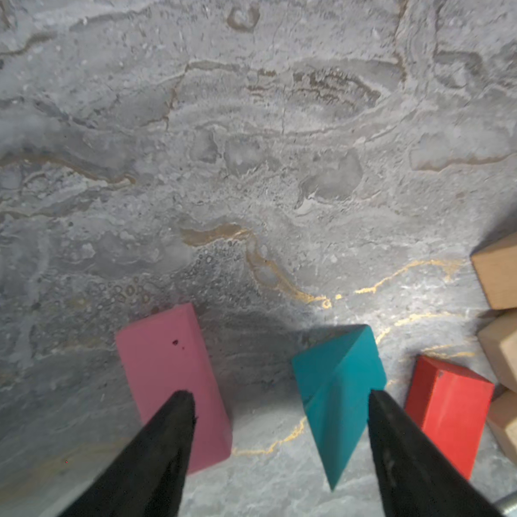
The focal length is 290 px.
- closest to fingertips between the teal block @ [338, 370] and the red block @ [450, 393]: teal block
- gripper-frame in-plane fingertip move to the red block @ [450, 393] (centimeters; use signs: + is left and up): [-7.4, -2.5]
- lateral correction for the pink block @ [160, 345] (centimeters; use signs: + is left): 4.9
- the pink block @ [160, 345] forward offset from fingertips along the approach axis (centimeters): 2.4
